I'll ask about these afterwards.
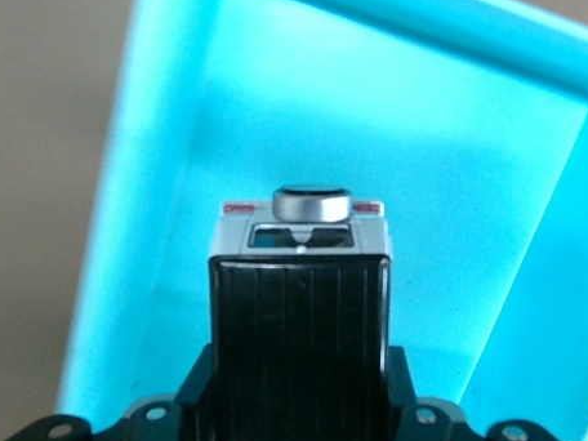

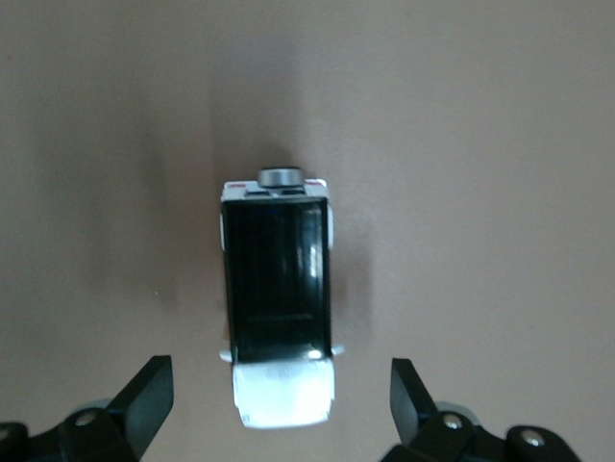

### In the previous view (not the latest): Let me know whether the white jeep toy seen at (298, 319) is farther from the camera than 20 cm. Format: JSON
{"answer": false}

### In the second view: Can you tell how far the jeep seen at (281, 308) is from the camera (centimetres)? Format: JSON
{"answer_cm": 15.8}

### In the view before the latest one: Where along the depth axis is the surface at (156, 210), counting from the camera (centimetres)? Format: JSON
{"answer_cm": 26.6}

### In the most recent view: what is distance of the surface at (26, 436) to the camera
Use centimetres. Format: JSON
{"answer_cm": 10.6}

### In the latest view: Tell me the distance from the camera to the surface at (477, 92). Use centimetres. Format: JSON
{"answer_cm": 19.8}

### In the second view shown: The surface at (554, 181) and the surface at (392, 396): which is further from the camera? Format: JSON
{"answer": "surface at (554, 181)"}

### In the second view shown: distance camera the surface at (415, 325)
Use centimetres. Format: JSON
{"answer_cm": 21.5}

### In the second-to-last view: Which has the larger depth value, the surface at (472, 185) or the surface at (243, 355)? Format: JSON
{"answer": "surface at (472, 185)"}

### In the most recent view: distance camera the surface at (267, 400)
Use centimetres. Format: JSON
{"answer_cm": 16.9}

